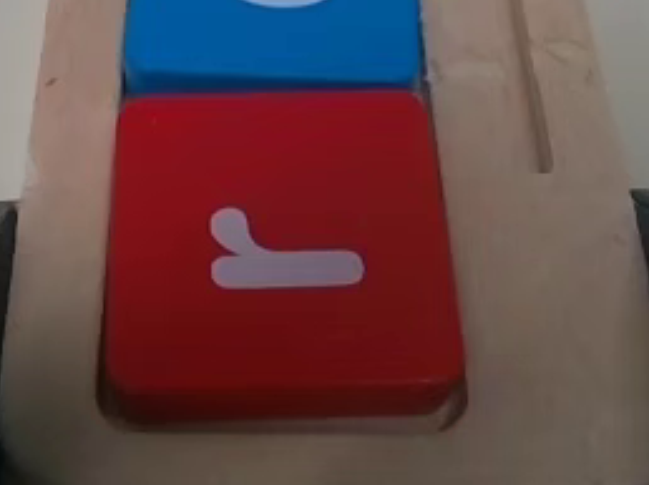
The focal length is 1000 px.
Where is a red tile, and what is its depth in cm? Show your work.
Pixel: (333, 322)
Edges: (108, 262), (450, 250)
Span in the image = √((450 - 108)² + (262 - 250)²) = 342 px
Real span ≈ 3.0 cm
Distance = focal length × real span / span in the image = 1000 × 3.0 / 342 = 8.8 cm
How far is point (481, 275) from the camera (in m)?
0.093
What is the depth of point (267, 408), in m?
0.083
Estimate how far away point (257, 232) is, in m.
0.089
